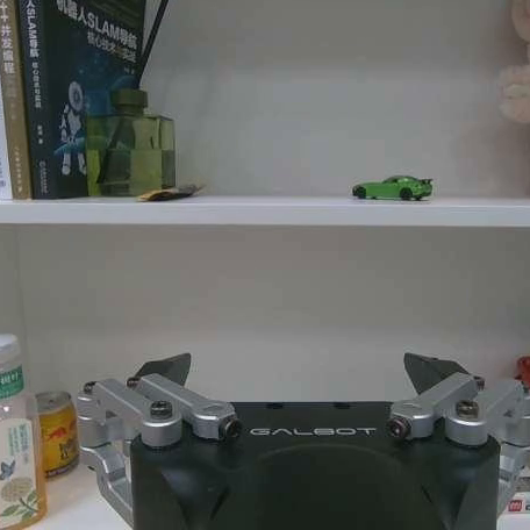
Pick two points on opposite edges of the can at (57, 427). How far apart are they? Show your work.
Physical size ~ 9.8 cm
Edges: (54, 392), (62, 472)
Size in the image = sqrt((62 - 54)**2 + (472 - 392)**2) = 80 px
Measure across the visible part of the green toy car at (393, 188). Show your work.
Physical size ~ 8.1 cm
Edges: (352, 188), (432, 188)
Size in the image = 432 - 352 = 80 px
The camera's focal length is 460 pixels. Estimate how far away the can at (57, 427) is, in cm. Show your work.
Depth = focal length * physical size / size in the image = 460 * 9.8 / 80 = 56.4 cm
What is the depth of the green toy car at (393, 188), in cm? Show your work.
Depth = focal length * physical size / size in the image = 460 * 8.1 / 80 = 46.6 cm
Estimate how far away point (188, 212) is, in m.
0.399
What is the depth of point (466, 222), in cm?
39.2
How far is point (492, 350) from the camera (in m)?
0.665
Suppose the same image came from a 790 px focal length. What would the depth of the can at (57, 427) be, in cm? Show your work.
Depth = focal length * physical size / size in the image = 790 * 9.8 / 80 = 96.8 cm
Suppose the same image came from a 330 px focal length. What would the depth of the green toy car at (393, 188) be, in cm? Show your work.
Depth = focal length * physical size / size in the image = 330 * 8.1 / 80 = 33.4 cm
